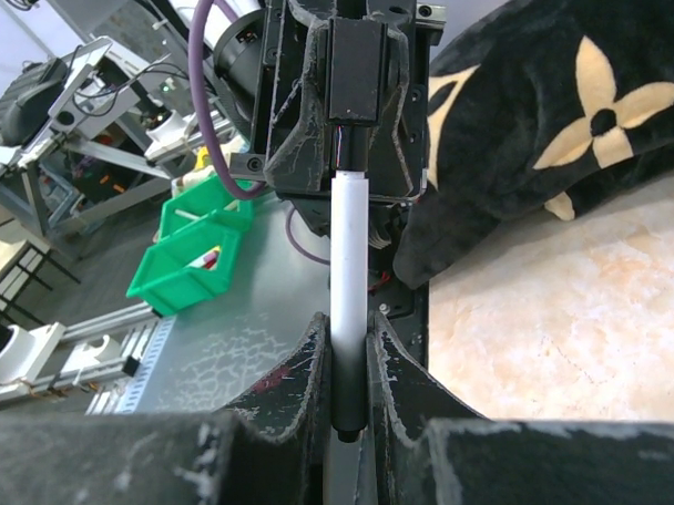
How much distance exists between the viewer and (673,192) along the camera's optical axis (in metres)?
0.500

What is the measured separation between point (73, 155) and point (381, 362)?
3850 mm

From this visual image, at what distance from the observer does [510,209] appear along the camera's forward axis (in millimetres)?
530

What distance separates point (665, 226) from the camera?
0.479 m

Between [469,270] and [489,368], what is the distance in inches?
5.49

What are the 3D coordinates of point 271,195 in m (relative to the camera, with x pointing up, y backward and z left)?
(0.115, -0.977, 0.131)

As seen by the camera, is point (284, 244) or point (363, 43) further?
point (284, 244)

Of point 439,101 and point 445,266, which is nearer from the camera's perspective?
point 439,101

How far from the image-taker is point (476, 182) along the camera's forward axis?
519 millimetres

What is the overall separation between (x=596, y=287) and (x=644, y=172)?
144 millimetres

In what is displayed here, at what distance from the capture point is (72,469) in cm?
3.3

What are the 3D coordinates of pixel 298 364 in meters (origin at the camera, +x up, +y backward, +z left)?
(-0.023, -0.100, 0.008)

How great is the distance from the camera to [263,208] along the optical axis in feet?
3.142

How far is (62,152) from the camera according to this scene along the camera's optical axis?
354.9 cm

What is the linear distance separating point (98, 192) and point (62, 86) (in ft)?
9.996

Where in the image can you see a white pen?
[346,253]

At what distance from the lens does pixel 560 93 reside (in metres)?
0.462

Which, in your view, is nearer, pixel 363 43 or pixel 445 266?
pixel 363 43
